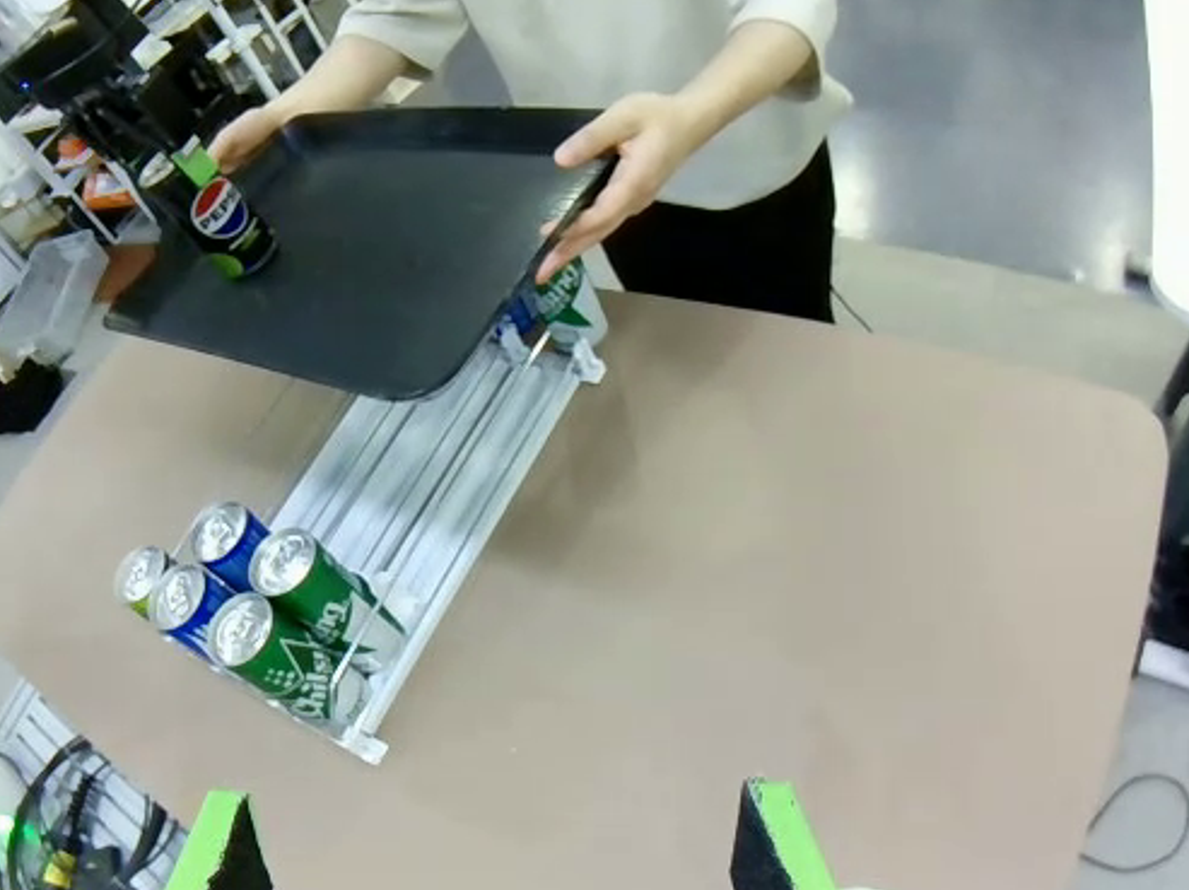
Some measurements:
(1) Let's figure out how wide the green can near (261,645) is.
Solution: About 4.9 cm across.
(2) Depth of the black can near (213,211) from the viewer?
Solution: Somewhere near 60.6 cm.
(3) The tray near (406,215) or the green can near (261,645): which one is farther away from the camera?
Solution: The tray, I'd say.
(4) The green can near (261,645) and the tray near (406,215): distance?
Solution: Around 34.0 cm, point to point.
